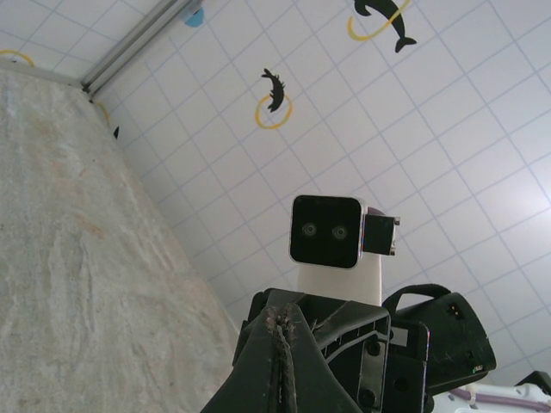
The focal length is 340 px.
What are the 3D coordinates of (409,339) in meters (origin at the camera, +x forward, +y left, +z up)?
(0.179, -0.072, -0.070)

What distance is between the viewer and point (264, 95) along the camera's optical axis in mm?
681

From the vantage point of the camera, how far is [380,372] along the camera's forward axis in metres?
0.155

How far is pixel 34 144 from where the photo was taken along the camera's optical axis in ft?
1.640

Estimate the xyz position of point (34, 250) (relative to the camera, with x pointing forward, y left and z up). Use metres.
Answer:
(0.408, 0.293, -0.052)

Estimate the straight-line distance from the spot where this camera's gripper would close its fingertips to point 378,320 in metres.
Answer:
0.082

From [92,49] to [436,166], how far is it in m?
0.717

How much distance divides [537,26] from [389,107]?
0.267 meters

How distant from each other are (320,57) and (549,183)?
47.5cm

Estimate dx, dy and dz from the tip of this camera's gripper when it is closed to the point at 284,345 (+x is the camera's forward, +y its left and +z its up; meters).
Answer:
(-0.024, -0.001, 0.004)

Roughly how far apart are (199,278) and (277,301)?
52.5cm

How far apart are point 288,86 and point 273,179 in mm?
187

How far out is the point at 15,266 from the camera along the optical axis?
37.9cm

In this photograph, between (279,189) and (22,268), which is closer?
(22,268)

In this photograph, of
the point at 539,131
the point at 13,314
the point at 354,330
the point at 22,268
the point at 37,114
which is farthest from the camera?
the point at 539,131

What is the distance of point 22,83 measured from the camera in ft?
1.808

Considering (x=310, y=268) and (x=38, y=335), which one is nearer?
(x=310, y=268)

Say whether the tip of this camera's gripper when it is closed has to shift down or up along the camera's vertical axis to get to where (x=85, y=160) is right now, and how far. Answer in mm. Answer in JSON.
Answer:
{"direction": "up", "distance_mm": 115}

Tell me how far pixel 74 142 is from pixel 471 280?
0.771 metres

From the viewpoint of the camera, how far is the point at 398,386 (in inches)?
6.77

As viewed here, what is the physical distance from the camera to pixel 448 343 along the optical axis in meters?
0.226

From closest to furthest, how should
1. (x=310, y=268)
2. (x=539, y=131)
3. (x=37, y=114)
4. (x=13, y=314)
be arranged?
(x=310, y=268)
(x=13, y=314)
(x=37, y=114)
(x=539, y=131)

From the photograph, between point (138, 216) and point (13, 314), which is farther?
point (138, 216)

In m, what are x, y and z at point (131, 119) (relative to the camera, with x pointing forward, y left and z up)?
(0.756, 0.323, 0.200)

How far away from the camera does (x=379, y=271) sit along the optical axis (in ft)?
0.639

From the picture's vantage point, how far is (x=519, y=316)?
63.6 cm

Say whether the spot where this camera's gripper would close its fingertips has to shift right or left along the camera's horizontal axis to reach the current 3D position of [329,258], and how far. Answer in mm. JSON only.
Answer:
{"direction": "right", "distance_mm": 30}
